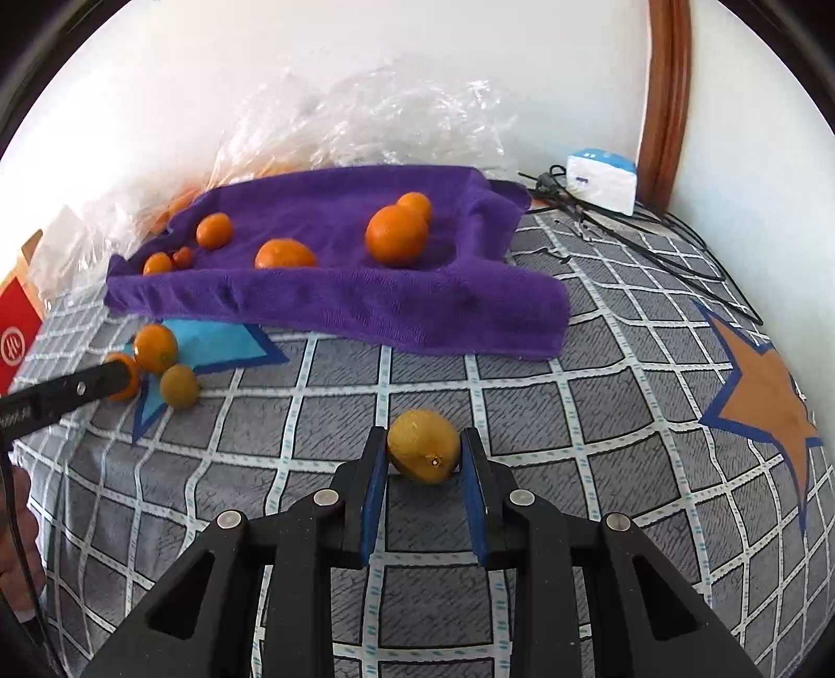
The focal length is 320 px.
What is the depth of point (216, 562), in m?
0.046
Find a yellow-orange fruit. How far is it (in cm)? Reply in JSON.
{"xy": [424, 444], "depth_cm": 10.2}
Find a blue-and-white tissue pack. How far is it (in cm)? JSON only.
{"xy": [602, 180], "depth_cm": 29.0}
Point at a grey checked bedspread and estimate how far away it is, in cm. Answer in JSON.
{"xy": [522, 396], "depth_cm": 14.2}
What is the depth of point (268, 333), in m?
0.179
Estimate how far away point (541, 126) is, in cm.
37.4
